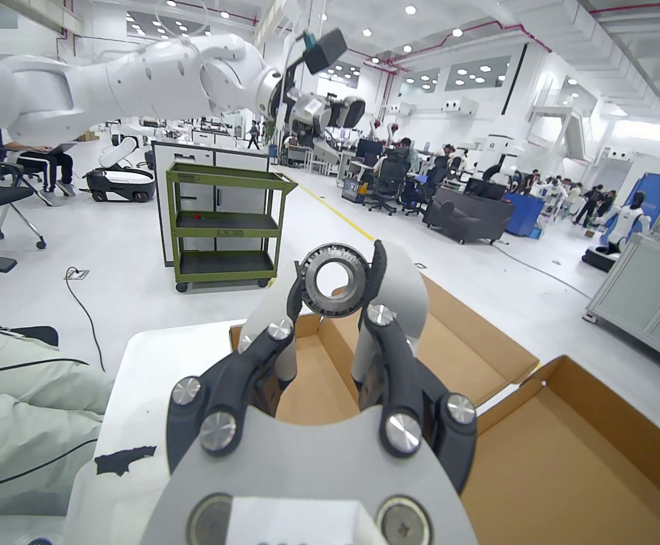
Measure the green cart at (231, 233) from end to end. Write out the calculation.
True size ≈ 71.2 cm
Edges: (231, 168), (231, 280)
Apparent size = 280 − 168 = 112 px
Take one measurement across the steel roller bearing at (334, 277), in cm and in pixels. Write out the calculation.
True size ≈ 3.6 cm
Edges: (334, 243), (334, 317)
Apparent size = 317 − 243 = 74 px
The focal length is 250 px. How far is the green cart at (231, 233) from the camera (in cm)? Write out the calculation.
Depth = focal length × true size / apparent size = 250 × 71.2 / 112 = 158.9 cm
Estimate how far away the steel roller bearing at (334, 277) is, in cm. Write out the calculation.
Depth = focal length × true size / apparent size = 250 × 3.6 / 74 = 12.2 cm
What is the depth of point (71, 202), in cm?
257.7
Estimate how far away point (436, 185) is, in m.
3.428
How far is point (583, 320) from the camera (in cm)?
190.5
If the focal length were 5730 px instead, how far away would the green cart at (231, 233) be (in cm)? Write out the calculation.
Depth = focal length × true size / apparent size = 5730 × 71.2 / 112 = 3642.6 cm
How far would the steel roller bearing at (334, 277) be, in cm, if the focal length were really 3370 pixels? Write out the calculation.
Depth = focal length × true size / apparent size = 3370 × 3.6 / 74 = 163.9 cm
